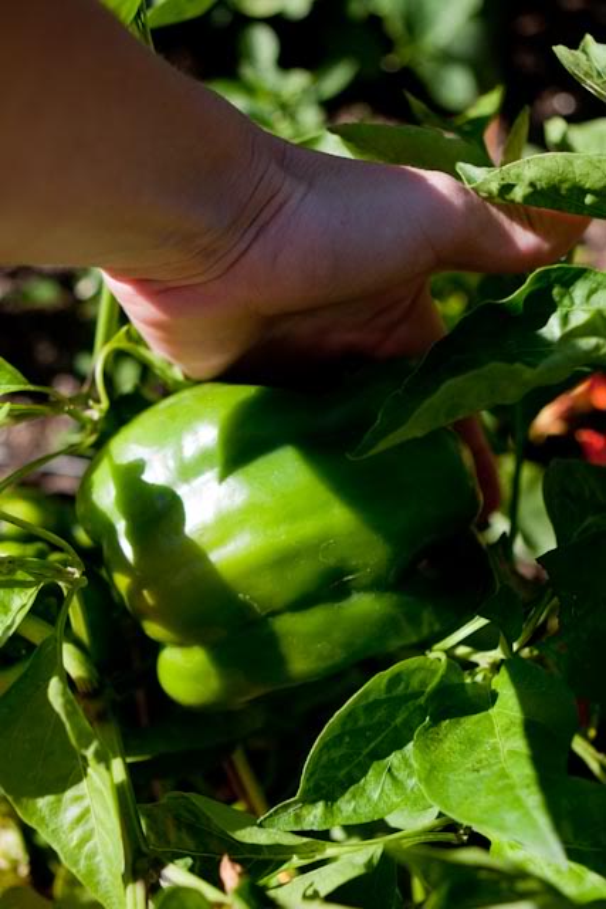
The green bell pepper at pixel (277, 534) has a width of 76 mm.
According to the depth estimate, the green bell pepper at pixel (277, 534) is 427 mm from the camera.
